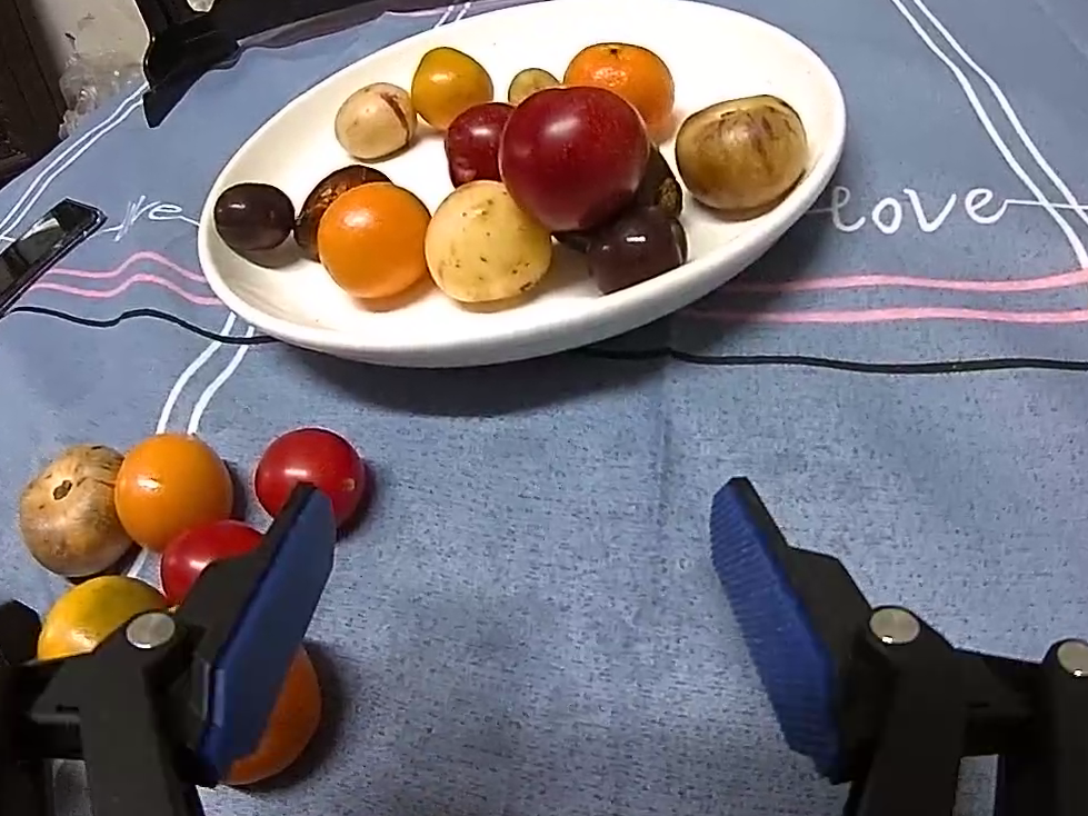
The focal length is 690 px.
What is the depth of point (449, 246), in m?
0.200
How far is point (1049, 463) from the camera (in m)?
0.131
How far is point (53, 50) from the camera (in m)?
1.299
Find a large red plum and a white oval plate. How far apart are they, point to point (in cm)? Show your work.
Large red plum: at (576, 156), depth ≈ 17.4 cm
White oval plate: at (792, 59), depth ≈ 25.2 cm
Offset in the image plane ≈ 11.5 cm
Depth offset = 25.2 - 17.4 = 7.8 cm
Straight-line distance = √(offset in the image plane² + depth offset²) = √(11.5² + 7.8²) = 13.9 cm
